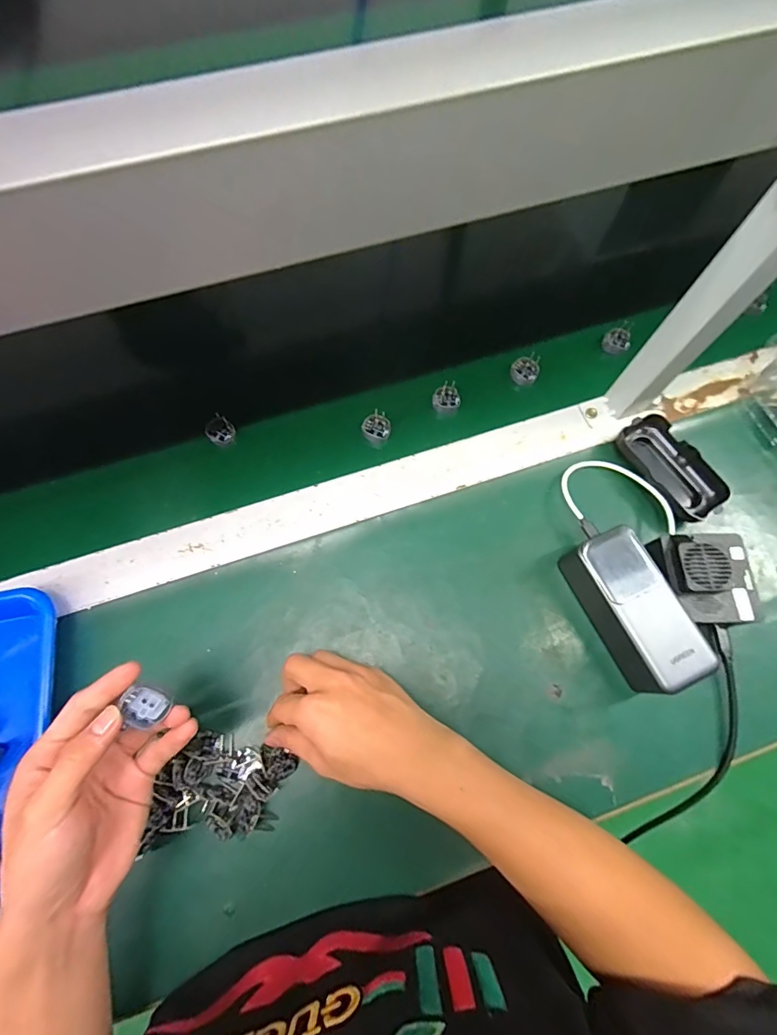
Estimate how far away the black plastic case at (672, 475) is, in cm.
44.4
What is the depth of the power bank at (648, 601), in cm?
38.6
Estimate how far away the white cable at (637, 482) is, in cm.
43.3
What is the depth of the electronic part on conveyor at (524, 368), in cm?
49.8
